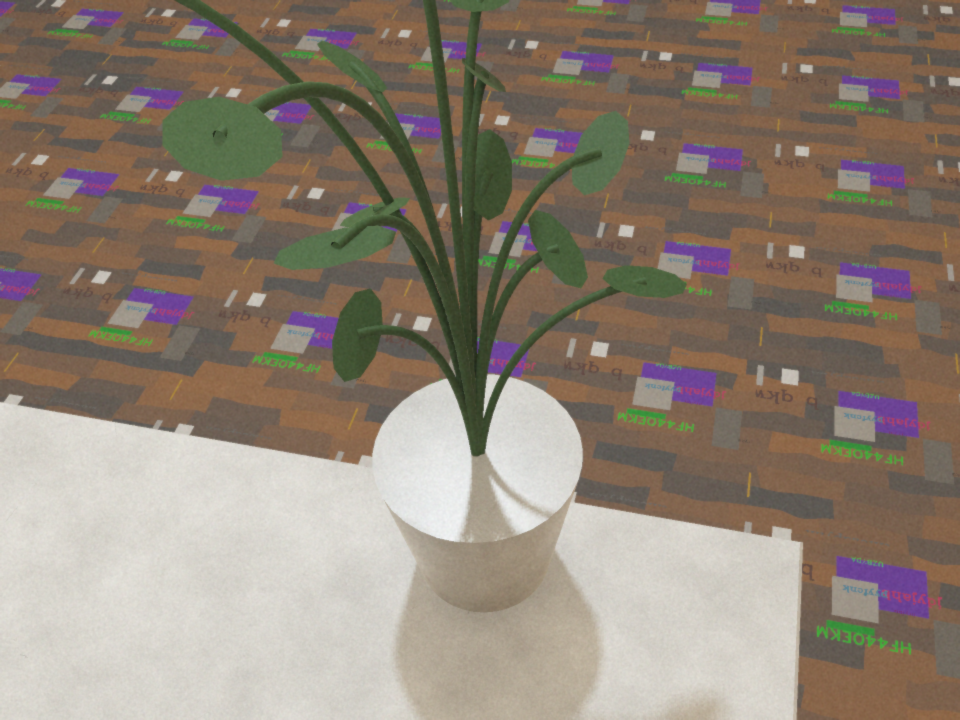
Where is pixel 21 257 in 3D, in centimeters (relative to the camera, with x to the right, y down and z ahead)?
(-95.3, -21.3, 210.7)

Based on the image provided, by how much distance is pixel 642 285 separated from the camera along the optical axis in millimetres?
437

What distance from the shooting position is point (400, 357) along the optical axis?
73.46 inches

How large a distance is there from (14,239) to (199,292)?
468 millimetres

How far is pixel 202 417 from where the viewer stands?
1.789 meters

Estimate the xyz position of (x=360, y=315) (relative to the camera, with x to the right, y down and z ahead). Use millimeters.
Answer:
(-48, -18, 411)

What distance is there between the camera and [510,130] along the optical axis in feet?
7.658

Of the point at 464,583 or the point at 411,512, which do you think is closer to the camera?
the point at 411,512

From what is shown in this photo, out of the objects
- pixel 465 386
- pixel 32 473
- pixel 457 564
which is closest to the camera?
pixel 465 386

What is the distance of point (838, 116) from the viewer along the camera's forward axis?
231.3 centimetres

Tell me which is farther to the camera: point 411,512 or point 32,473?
point 32,473

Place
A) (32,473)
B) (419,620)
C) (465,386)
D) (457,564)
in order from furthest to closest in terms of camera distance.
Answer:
1. (32,473)
2. (419,620)
3. (457,564)
4. (465,386)

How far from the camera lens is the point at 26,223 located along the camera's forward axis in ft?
7.161

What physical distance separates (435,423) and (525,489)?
0.061m

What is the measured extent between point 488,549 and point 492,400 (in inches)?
2.73

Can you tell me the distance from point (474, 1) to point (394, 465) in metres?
0.222

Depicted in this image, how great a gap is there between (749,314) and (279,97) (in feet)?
5.710

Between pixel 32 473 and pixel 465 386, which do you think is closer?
pixel 465 386

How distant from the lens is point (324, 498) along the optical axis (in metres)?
0.597

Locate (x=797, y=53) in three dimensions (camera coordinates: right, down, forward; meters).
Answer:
(0.783, -0.756, 2.500)

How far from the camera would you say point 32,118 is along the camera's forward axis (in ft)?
8.062

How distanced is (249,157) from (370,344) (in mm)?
186

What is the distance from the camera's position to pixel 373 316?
41.4cm
